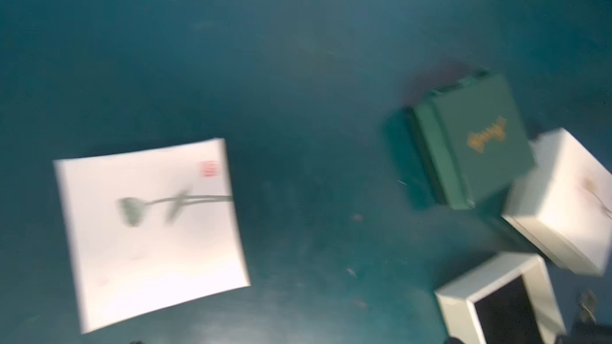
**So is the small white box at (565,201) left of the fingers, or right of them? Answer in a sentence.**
Horizontally, the small white box at (565,201) is offset from the gripper to the right.

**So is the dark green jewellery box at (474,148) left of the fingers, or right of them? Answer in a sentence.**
Horizontally, the dark green jewellery box at (474,148) is offset from the gripper to the right.

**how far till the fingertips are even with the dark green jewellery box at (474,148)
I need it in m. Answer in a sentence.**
The axial distance from the jaws to the dark green jewellery box at (474,148) is 0.148 m.

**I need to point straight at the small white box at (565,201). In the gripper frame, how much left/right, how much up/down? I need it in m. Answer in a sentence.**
The sideways and vertical offset from the gripper's axis to the small white box at (565,201) is 0.231 m to the right and 0.044 m down.

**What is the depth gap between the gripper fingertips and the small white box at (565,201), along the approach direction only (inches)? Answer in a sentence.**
The axial distance from the jaws to the small white box at (565,201) is 5.9 in.

